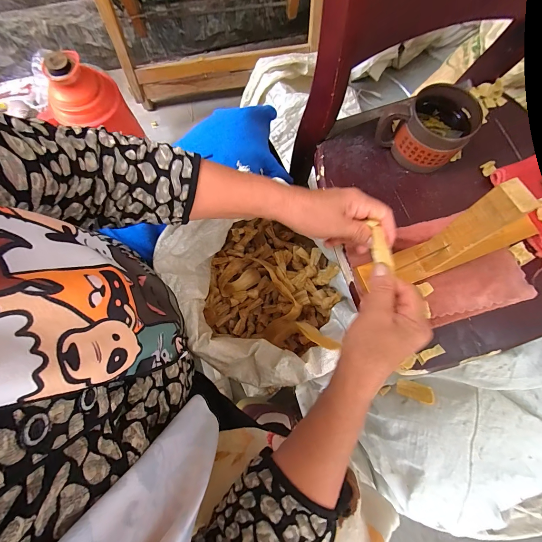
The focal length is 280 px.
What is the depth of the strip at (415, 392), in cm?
50.0
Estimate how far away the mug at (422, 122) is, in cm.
41.9
